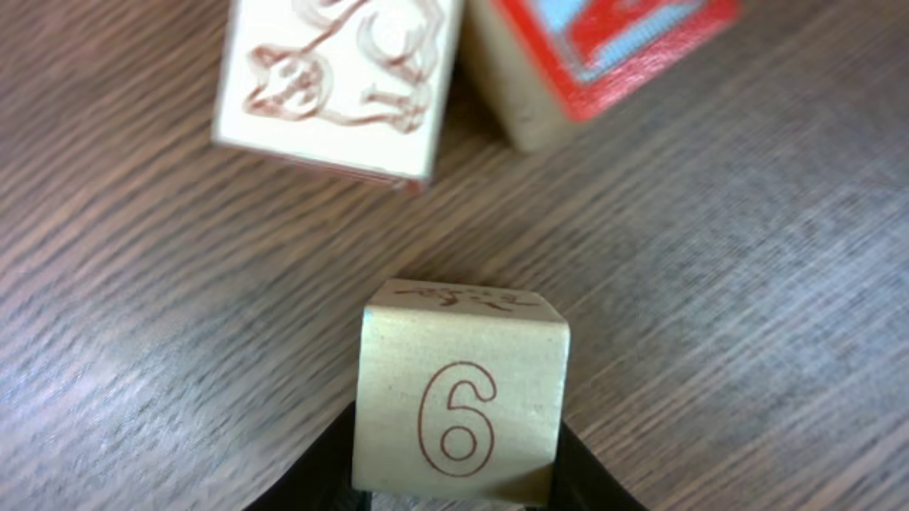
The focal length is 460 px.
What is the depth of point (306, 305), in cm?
9.6
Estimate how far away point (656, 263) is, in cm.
10.0
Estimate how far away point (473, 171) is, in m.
0.096
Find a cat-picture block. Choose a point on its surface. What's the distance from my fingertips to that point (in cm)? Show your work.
Where the fingertips would meet: at (449, 423), depth ≈ 9.5 cm
Cat-picture block: at (335, 68), depth ≈ 6.3 cm
Ahead = object depth - fingertip depth = 6.3 - 9.5 = -3.2 cm
Right of the fingertips ≈ -1.5 cm
Down from the fingertips ≈ -6.0 cm
Straight-line distance = sqrt(ahead^2 + right^2 + down^2) = sqrt((-3.2)^2 + (-1.5)^2 + (-6.0)^2) = 7.0 cm
